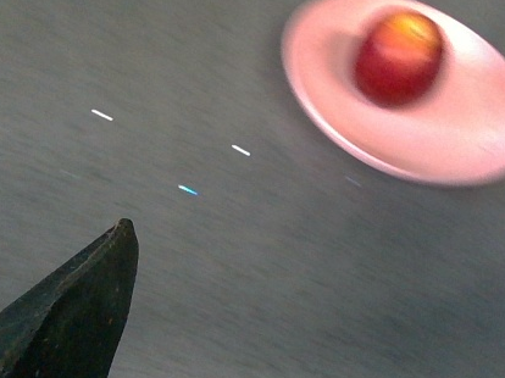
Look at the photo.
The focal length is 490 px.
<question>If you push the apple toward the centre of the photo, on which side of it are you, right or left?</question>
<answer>right</answer>
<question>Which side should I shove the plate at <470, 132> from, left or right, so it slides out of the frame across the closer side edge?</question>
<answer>left</answer>
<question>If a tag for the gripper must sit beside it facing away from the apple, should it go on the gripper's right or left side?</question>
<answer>left</answer>
